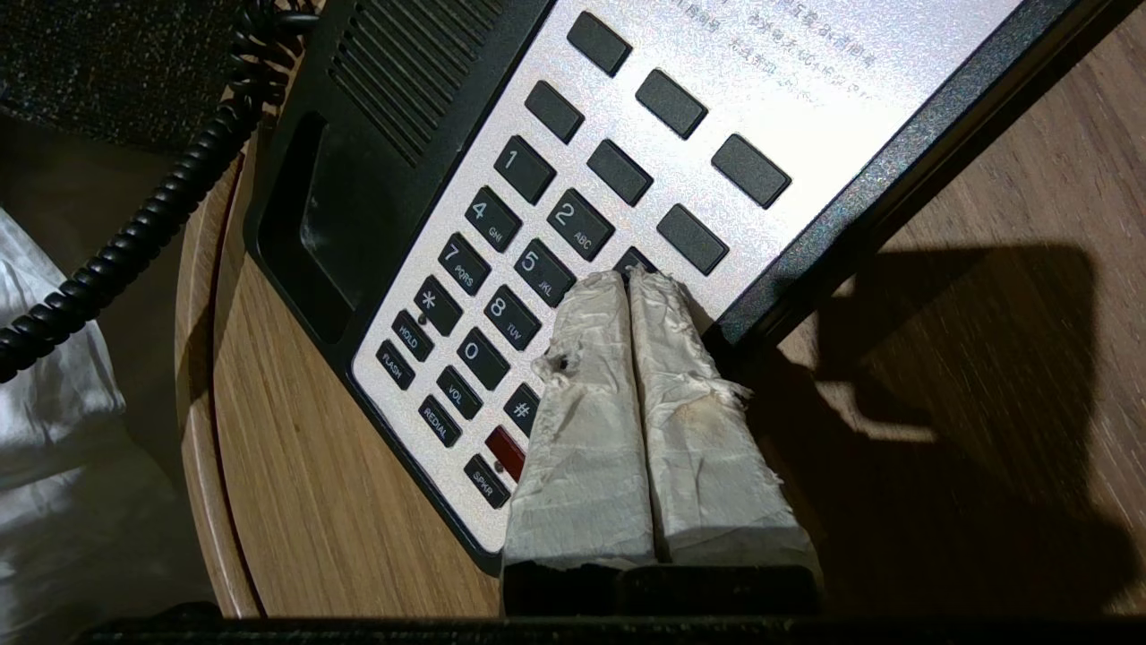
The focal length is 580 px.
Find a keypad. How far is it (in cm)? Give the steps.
Position in the image: (578, 222)
Opposite edges: (557, 202), (601, 246)
Span in pixels = sqrt((601 - 557)^2 + (246 - 202)^2) = 62 px
Actual span: about 1.5 cm
Depth = focal length * actual span / span in pixels = 580 * 1.5 / 62 = 14.0 cm
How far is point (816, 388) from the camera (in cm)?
15.2
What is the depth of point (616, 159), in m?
0.124
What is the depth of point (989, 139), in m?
0.129
